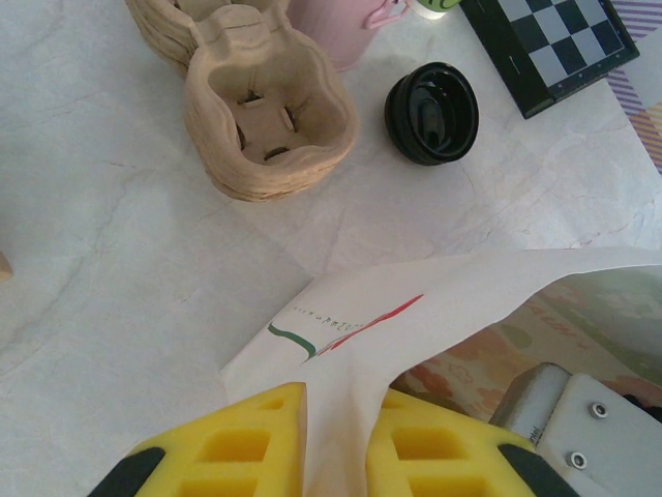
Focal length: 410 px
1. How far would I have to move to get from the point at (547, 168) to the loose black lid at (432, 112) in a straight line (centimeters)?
Best guess: 17.6 cm.
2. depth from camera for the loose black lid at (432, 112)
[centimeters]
I'd estimate 38.8 cm.
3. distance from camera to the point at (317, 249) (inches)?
Roughly 13.8 in from the viewpoint.
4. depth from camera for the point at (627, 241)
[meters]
Close to 0.488 m.
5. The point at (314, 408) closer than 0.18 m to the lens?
yes
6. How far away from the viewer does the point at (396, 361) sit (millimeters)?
82 mm from the camera.
